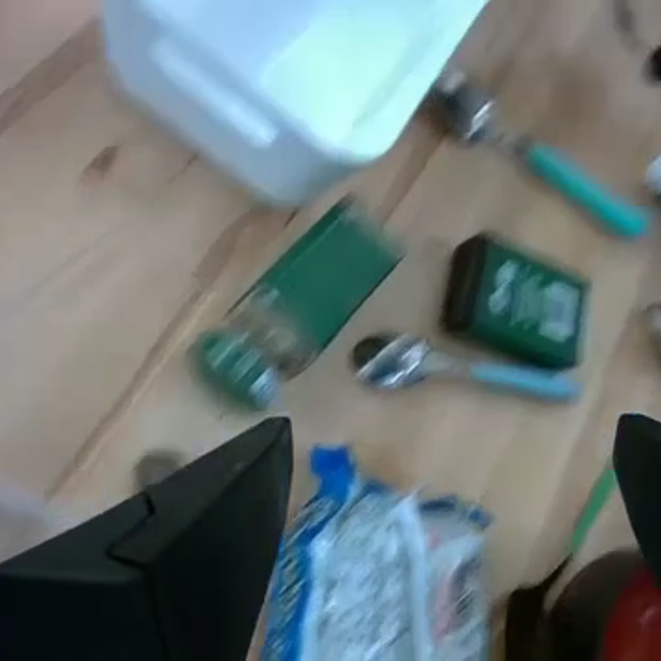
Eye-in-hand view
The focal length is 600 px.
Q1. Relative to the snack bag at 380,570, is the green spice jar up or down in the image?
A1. Up

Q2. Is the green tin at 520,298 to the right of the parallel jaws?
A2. Yes

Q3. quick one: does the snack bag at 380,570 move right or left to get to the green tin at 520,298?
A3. Right

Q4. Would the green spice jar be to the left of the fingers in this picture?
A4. Yes

